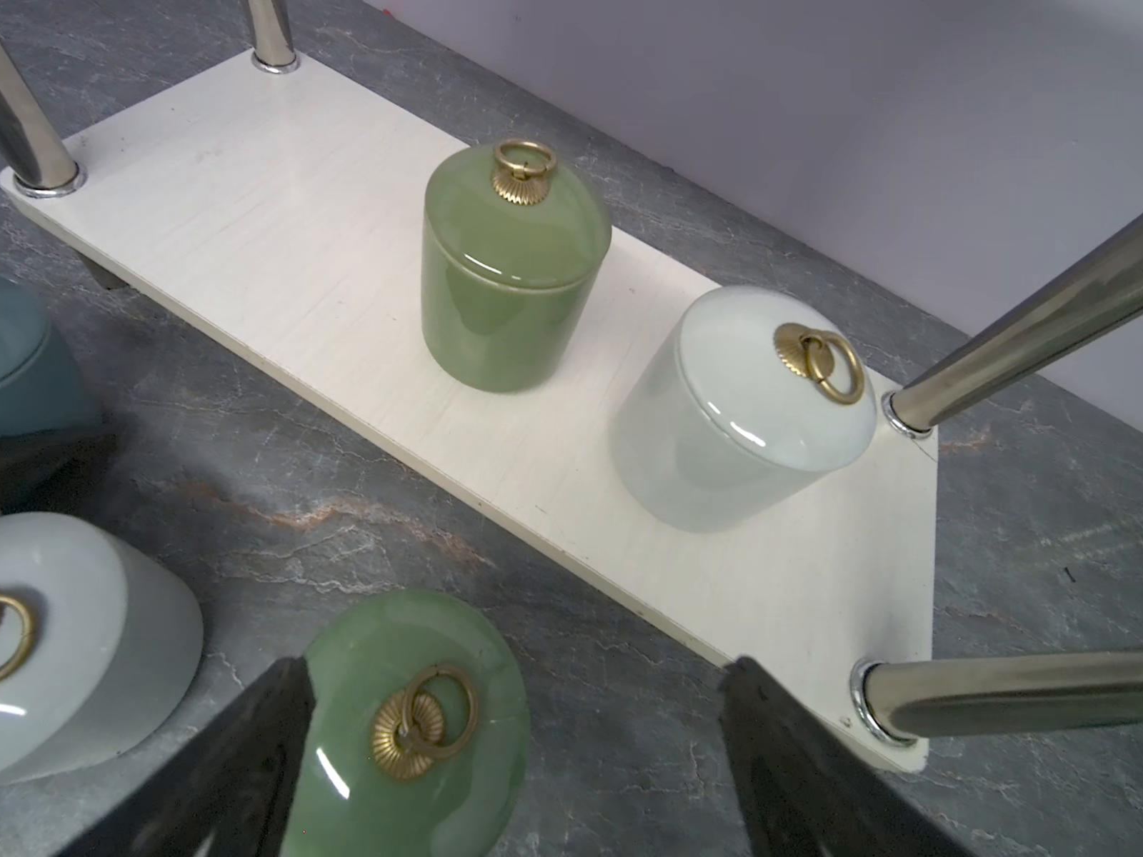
- Suppose a coordinate system puts the glossy white ceramic canister near (737,421) at a higher x than the green canister near (518,221). Toward which image side, left or right, does x increase?
- right
- If the green canister near (518,221) is going to bump into the glossy white ceramic canister near (737,421) by moving sideways, it has to move which way in the picture, right or left?
- right
